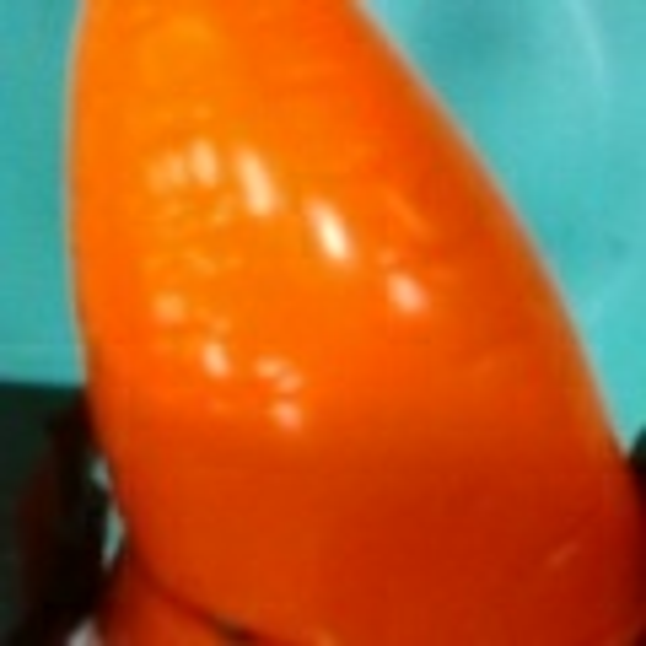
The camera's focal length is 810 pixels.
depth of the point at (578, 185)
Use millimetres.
144 mm
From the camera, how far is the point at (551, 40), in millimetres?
136 mm
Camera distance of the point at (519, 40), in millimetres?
136 mm
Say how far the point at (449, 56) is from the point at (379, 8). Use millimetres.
14 mm
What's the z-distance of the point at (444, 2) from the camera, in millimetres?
135 mm
